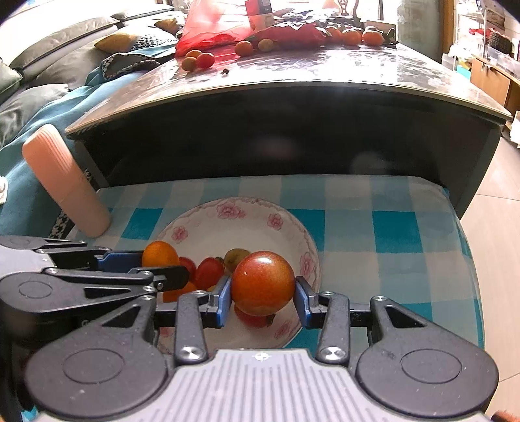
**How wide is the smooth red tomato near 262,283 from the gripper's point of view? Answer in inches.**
1.4 inches

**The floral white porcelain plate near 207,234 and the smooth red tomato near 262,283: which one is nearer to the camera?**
the smooth red tomato

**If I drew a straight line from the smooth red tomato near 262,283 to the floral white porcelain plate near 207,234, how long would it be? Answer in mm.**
160 millimetres

